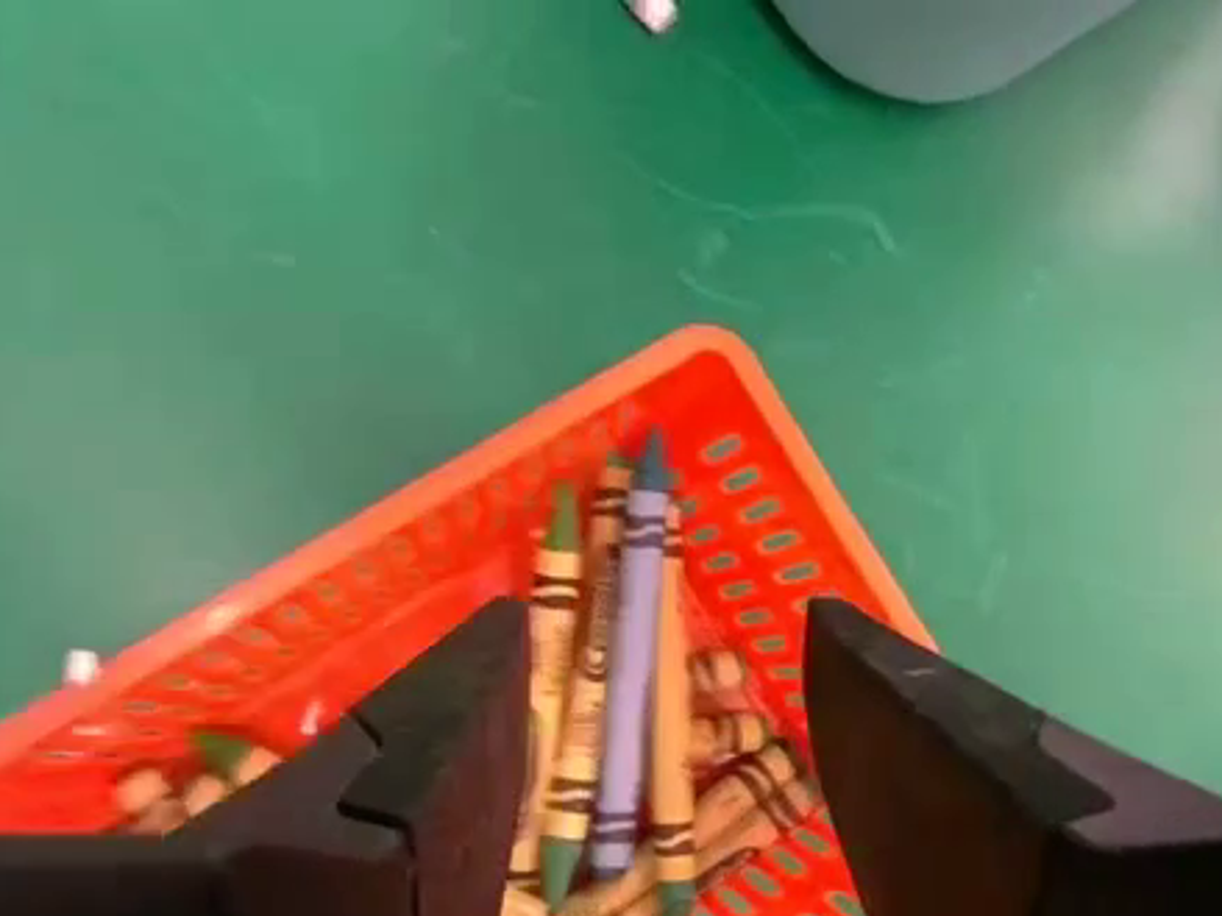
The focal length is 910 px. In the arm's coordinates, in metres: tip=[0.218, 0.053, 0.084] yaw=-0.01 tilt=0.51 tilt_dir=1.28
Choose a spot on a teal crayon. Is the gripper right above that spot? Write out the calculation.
Teal crayon: pixel (652, 477)
Where the gripper would land: (595, 632)
Offset right in the image ≈ 0.010 m
Offset up in the image ≈ 0.030 m
Image right, in the arm's axes = (cos(yaw), sin(yaw)) = (cos(-0.01), sin(-0.01)) = (1.000, -0.010)
Image up, in the arm's axes = (-sin(yaw), cos(yaw)) = (0.010, 1.000)
Move = offset right × image right + offset up × image up = 0.010 × (1.000, -0.010) + 0.030 × (0.010, 1.000) = (0.010, 0.030) m
New position = tip + move = (0.218, 0.053) + (0.010, 0.030) = (0.228, 0.083) m
Distance to move = √(0.010² + 0.030²) = 0.032 m
Lined up (within 0.02 m)? 0.032 ≥ 0.02, so no
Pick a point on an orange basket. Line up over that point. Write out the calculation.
Orange basket: pixel (268, 658)
Where the gripper would land: (595, 632)
Offset right in the image ≈ -0.062 m
Offset up in the image ≈ -0.005 m
Image right, in the arm's axes = (cos(yaw), sin(yaw)) = (cos(-0.01), sin(-0.01)) = (1.000, -0.010)
Image up, in the arm's axes = (-sin(yaw), cos(yaw)) = (0.010, 1.000)
Move = offset right × image right + offset up × image up = -0.062 × (1.000, -0.010) + (-0.005) × (0.010, 1.000) = (-0.062, -0.004) m
New position = tip + move = (0.218, 0.053) + (-0.062, -0.004) = (0.156, 0.049) m
Distance to move = √((-0.062)² + (-0.004)²) = 0.062 m
Lined up to begin with (within 0.02 m)? 0.062 ≥ 0.02, so no
